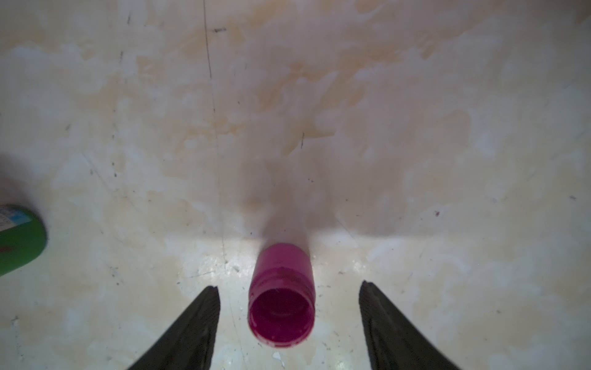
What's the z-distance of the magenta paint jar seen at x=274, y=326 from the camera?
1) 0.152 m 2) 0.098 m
2)
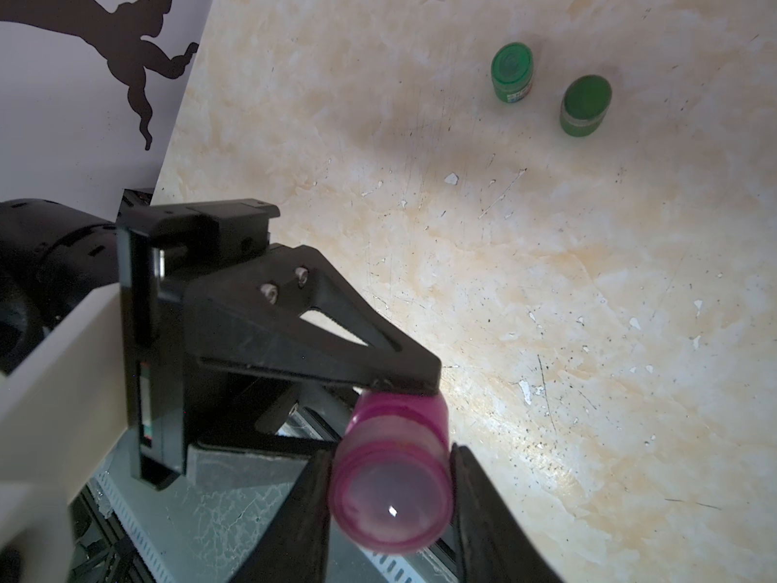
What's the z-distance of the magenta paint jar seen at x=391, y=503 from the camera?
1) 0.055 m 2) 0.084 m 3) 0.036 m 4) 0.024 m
2)
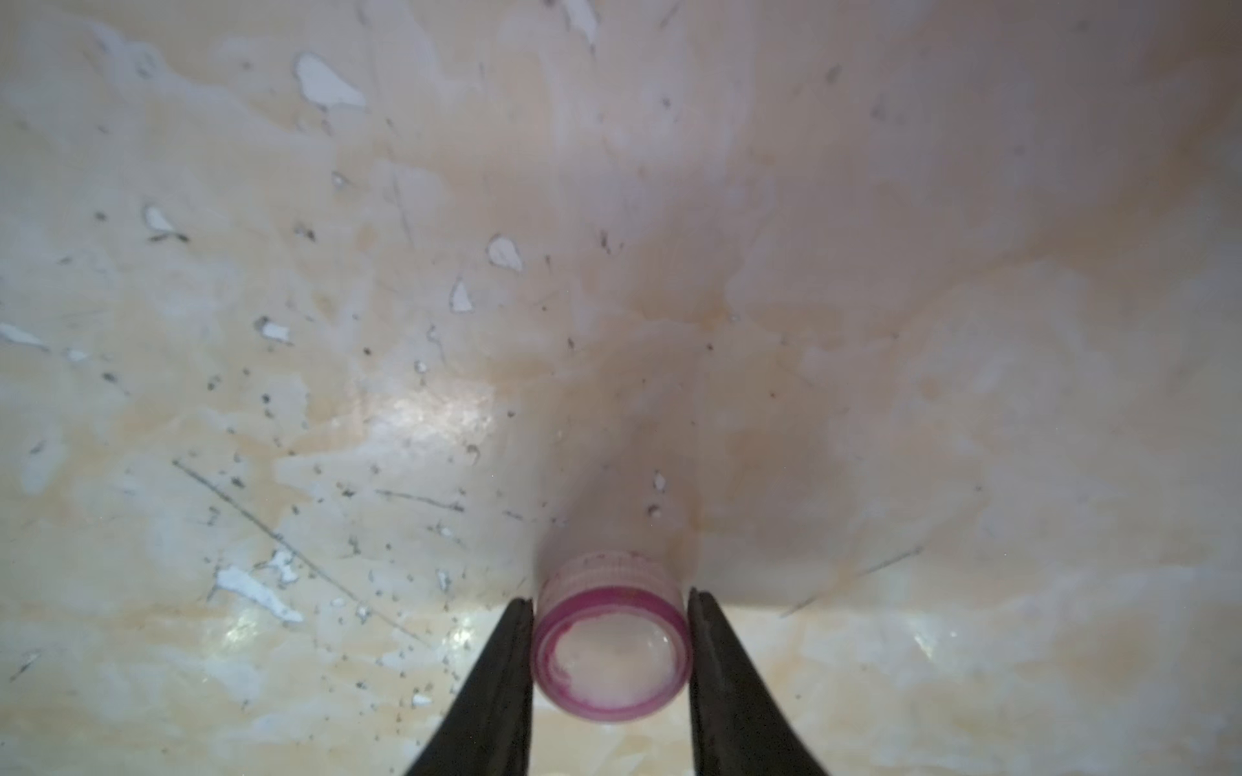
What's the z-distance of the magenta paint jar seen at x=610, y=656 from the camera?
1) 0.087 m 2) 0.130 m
1)
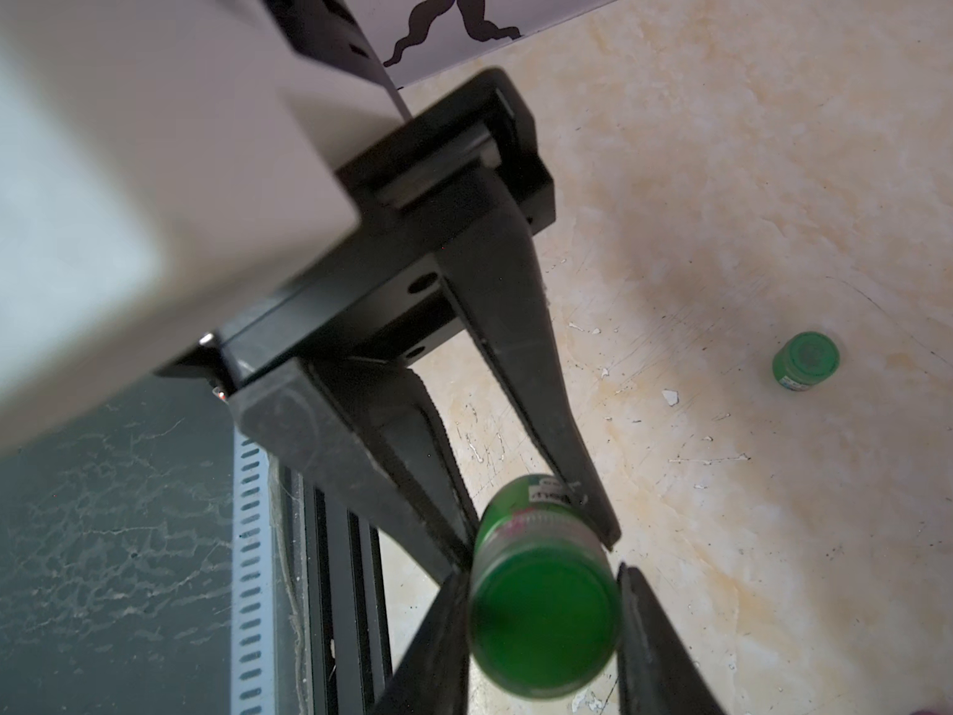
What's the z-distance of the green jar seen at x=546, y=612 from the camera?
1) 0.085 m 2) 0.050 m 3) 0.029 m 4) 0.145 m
1)
